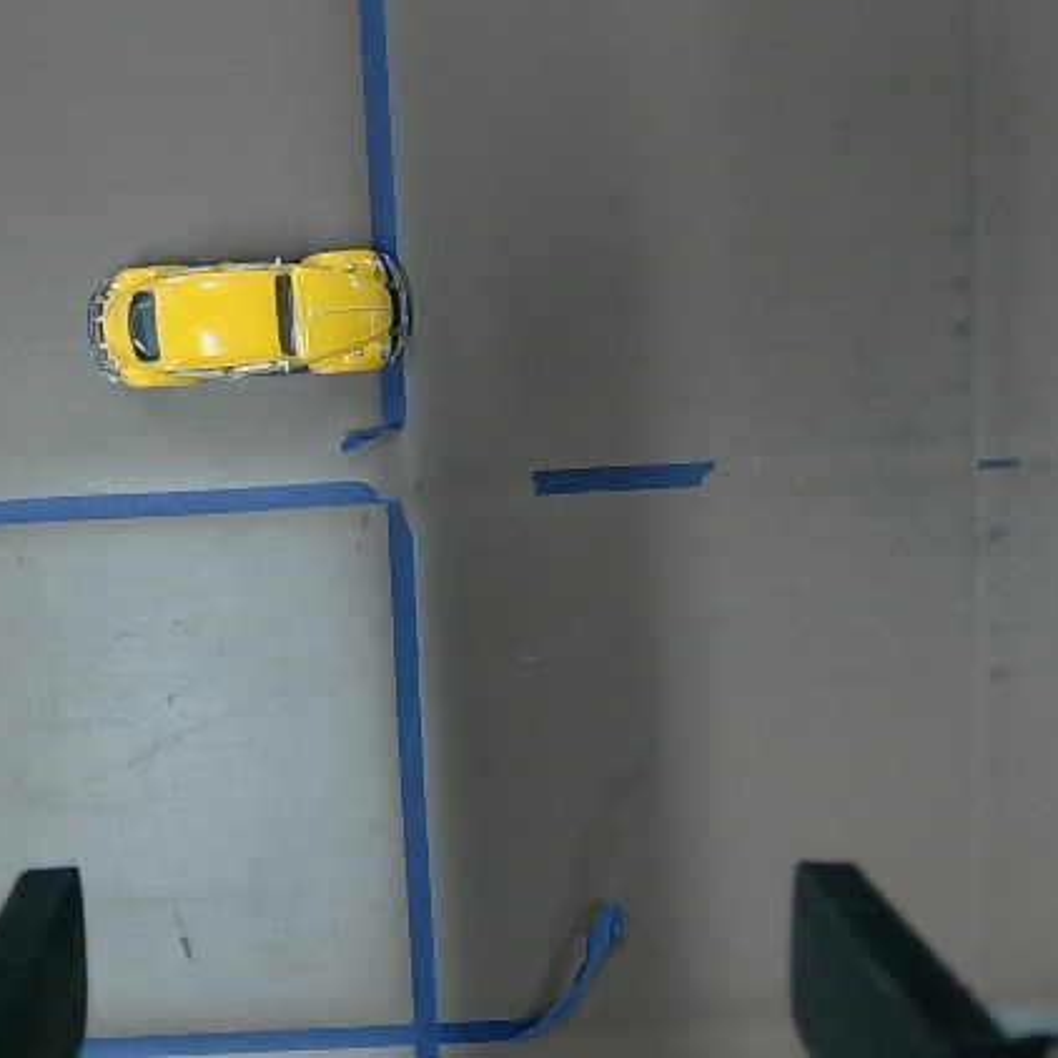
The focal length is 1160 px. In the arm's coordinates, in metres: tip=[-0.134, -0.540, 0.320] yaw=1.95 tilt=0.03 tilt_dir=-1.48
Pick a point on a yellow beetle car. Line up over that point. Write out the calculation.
Yellow beetle car: at (329, 312)
Going straight down, the gripper lands at: (404, 520)
Error right in the picture ≈ -0.029 m
Error up in the picture ≈ 0.086 m
Picture right, in the arm's axes = (cos(yaw), sin(yaw)) = (cos(1.95), sin(1.95)) = (-0.370, 0.929)
Picture up, in the arm's axes = (-sin(yaw), cos(yaw)) = (-0.929, -0.370)
Move = error right · picture right + error up · picture up = -0.029 · (-0.370, 0.929) + 0.086 · (-0.929, -0.370) = (-0.069, -0.059) m
Target = tip + move = (-0.134, -0.540) + (-0.069, -0.059) = (-0.203, -0.599) m
Length of the move = √((-0.069)² + (-0.059)²) = 0.091 m
Already lined up (within 0.02 m)? 0.091 ≥ 0.02, so no
